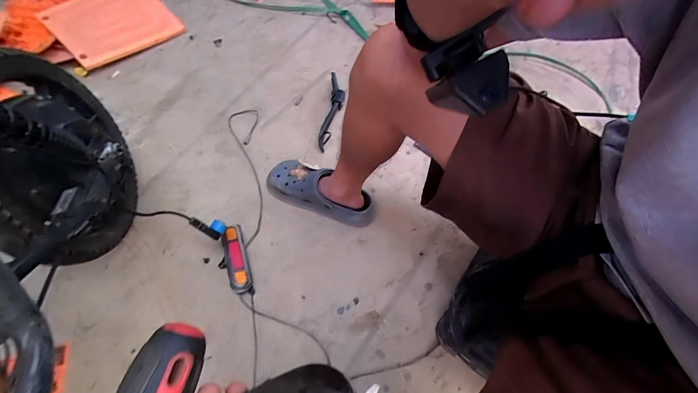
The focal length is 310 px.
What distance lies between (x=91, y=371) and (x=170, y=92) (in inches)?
29.65

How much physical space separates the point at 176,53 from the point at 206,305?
0.868 meters

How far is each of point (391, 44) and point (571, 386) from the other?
15.28 inches

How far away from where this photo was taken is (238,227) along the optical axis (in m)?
0.730

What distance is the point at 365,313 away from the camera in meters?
0.657

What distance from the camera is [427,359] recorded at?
61.8 cm

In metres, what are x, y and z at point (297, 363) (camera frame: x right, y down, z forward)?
(-0.101, 0.329, 0.615)

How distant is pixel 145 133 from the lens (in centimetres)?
88.7

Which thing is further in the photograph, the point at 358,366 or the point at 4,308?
the point at 358,366

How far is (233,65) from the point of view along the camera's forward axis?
3.604ft

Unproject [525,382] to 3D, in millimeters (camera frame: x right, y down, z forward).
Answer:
(181, 191, 320)

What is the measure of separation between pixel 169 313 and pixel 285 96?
685mm

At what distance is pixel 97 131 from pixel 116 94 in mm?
519

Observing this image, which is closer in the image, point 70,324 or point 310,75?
point 70,324

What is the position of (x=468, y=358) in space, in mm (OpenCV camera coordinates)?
(212, 288, 555)

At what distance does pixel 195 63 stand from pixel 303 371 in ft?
3.709

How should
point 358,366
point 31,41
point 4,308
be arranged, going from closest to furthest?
1. point 4,308
2. point 358,366
3. point 31,41

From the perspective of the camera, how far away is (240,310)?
65.0cm

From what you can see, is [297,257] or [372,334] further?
[297,257]

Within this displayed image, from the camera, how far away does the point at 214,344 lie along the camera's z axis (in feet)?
2.039

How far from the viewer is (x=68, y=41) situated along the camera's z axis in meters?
0.944

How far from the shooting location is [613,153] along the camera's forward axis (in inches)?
13.90

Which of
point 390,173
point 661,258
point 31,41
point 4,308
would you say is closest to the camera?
point 661,258
